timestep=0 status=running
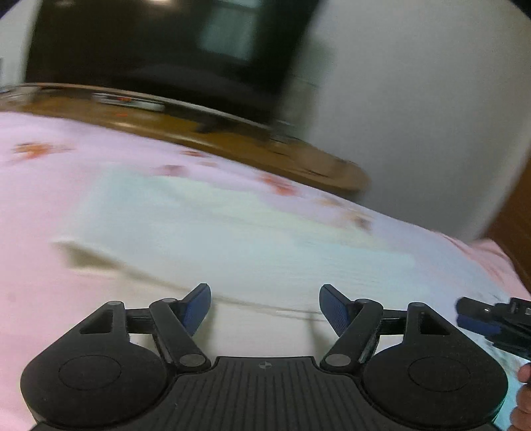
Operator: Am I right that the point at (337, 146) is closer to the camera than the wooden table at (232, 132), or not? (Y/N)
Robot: N
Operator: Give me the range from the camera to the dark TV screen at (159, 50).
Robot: 0.588 m
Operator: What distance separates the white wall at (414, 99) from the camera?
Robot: 0.927 m
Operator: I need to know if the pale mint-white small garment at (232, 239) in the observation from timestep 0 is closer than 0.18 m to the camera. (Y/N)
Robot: N
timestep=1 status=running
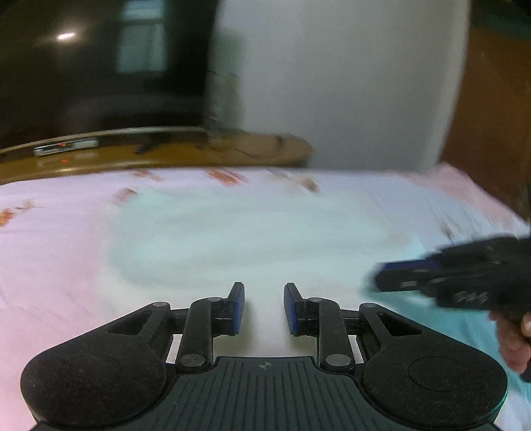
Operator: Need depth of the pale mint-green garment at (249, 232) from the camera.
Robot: 0.281 m
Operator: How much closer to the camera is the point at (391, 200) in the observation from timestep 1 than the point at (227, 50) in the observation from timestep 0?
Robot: 0.159 m
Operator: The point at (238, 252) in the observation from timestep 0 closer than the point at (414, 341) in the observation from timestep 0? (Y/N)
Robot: N
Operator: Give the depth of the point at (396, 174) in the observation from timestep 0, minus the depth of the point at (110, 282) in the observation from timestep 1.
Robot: 0.964 m
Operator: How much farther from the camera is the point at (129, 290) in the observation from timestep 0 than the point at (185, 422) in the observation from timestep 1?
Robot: 0.109 m
